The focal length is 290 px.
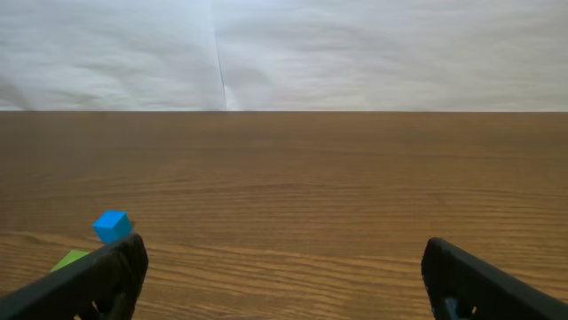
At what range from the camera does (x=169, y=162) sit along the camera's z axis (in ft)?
1.606

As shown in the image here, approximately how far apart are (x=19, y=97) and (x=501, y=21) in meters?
1.061

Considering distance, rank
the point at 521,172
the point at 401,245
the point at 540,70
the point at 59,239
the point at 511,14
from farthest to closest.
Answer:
the point at 540,70 → the point at 511,14 → the point at 521,172 → the point at 59,239 → the point at 401,245

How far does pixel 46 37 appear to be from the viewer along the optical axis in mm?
627

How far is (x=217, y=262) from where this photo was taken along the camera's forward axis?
0.311 metres

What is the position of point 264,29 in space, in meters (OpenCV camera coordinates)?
(-0.036, -0.255, 0.555)

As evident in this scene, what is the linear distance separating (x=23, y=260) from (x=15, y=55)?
0.581m

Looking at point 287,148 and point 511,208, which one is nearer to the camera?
point 511,208

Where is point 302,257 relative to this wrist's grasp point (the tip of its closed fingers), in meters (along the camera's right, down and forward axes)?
(0.020, 0.070, 0.211)

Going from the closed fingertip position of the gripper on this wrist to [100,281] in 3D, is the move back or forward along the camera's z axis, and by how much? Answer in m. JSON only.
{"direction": "back", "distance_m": 0.024}

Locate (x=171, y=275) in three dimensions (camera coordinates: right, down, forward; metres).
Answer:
(-0.115, 0.116, 0.300)

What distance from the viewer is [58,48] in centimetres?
63.8

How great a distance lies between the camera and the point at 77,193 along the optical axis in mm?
431

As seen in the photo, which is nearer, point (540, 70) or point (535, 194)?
point (535, 194)

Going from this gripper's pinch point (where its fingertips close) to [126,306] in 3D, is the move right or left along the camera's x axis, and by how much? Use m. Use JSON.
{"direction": "left", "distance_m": 0.048}

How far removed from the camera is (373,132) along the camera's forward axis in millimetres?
536

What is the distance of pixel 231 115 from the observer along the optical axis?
64.0 cm

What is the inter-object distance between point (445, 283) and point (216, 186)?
1.220 ft

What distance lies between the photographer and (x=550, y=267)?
0.929ft

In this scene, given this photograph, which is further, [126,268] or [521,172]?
[521,172]

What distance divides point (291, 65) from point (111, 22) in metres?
0.379

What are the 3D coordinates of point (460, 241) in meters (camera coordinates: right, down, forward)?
(0.195, 0.086, 0.317)

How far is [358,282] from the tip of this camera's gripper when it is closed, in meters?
0.214

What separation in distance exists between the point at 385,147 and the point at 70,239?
47.1 centimetres

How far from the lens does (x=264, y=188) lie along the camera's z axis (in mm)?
414

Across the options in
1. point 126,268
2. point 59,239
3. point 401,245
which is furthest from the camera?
point 59,239

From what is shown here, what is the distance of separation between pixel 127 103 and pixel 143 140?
19.3 cm
